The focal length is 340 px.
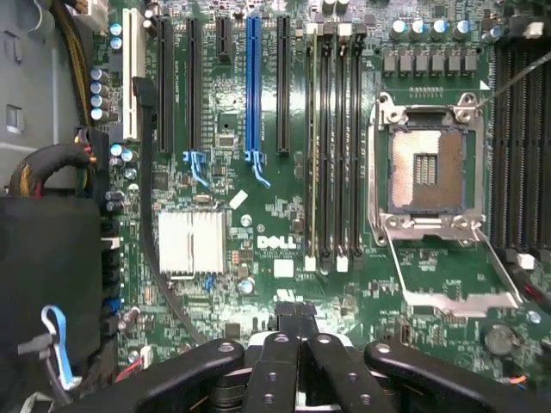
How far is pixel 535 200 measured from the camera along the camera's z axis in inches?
8.73

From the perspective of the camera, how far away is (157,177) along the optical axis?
239 mm

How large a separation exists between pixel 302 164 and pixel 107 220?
0.142m

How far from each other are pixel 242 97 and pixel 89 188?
11.6cm

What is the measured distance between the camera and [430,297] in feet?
0.592

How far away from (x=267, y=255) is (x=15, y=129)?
0.540 ft

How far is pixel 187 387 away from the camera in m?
0.086

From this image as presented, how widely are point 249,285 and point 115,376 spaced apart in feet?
0.383

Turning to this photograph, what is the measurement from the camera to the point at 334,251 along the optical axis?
0.748 feet

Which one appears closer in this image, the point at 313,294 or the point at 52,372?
the point at 52,372

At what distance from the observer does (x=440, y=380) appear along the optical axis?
0.085 metres

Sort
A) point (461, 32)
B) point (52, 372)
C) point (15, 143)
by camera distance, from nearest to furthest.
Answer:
1. point (52, 372)
2. point (15, 143)
3. point (461, 32)

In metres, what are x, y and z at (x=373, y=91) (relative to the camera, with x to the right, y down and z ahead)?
(0.067, -0.080, 0.228)

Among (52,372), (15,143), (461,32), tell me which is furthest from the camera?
(461,32)

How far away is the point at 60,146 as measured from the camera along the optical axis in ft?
0.582

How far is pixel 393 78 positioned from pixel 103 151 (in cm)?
20.3

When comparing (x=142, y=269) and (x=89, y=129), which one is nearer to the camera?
(x=89, y=129)

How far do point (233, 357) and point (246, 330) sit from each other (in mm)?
149

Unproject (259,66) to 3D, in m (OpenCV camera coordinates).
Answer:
(-0.010, -0.096, 0.226)

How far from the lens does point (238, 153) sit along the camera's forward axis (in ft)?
0.771

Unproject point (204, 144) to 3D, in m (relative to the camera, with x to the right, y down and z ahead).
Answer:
(-0.049, -0.046, 0.236)

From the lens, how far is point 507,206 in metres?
0.224
